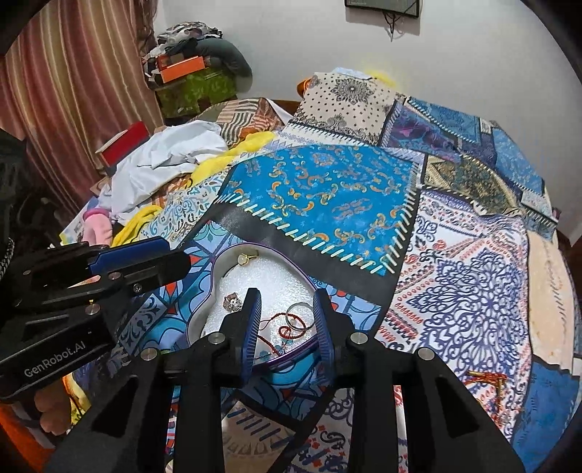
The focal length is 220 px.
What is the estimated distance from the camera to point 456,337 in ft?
0.348

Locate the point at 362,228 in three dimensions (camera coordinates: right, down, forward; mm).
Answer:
(80, -13, 218)

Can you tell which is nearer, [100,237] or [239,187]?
[239,187]

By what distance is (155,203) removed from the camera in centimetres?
54.4

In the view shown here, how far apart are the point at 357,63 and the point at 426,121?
35.32 inches

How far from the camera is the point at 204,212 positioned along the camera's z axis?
26.3 centimetres

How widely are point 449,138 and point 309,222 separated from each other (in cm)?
52.4

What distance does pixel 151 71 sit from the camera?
1.026 metres

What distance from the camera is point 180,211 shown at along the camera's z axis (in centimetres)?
27.7

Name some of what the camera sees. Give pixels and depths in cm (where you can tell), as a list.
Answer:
- striped curtain [73,84]
- patchwork bedspread [327,197]: 24.7 cm

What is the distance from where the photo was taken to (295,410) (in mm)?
104

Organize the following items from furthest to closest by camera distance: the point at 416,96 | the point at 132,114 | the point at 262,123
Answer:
the point at 132,114, the point at 416,96, the point at 262,123

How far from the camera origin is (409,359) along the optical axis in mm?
65

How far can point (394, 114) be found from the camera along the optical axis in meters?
0.439

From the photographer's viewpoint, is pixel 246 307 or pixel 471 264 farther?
pixel 471 264

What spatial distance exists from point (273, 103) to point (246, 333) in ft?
3.137

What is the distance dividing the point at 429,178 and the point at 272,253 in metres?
0.288

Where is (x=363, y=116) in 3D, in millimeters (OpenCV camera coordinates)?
(181, -283, 431)
